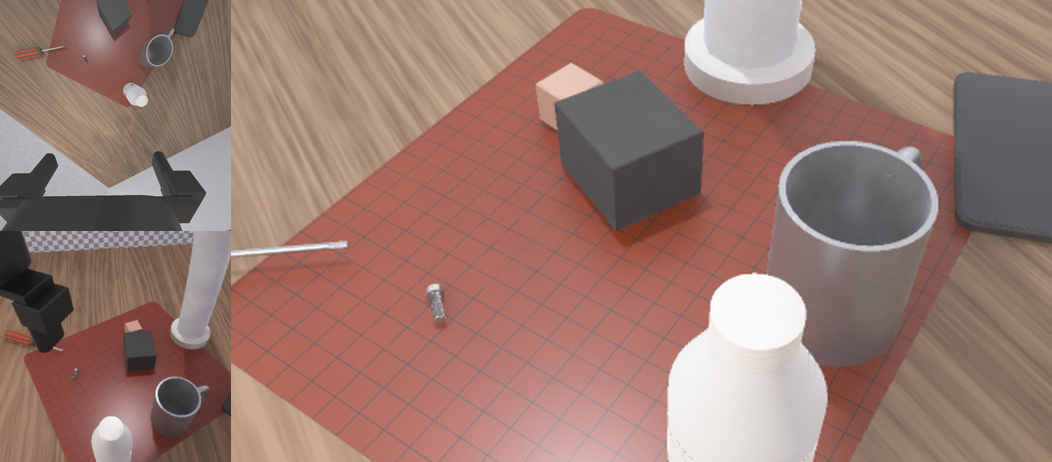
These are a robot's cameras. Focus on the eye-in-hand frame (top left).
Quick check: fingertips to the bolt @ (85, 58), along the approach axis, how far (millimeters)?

~287 millimeters.

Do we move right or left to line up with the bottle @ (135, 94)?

Right.

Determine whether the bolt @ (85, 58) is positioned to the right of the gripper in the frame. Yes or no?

No.

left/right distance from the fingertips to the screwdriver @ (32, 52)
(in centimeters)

23.5 centimeters left.

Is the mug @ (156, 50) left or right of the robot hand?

Right.

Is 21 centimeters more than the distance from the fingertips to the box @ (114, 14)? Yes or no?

No.

